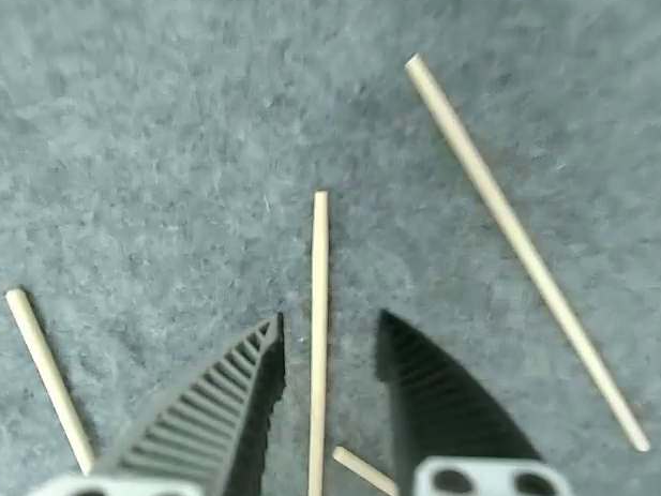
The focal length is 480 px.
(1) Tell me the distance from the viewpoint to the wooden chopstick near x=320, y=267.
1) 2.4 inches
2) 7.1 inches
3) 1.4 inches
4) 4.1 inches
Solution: 2
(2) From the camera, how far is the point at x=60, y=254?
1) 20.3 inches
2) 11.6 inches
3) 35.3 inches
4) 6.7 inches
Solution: 4
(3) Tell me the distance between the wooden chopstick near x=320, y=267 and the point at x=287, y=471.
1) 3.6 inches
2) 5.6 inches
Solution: 1
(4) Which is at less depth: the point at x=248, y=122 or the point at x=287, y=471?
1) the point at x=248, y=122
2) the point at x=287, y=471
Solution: 1
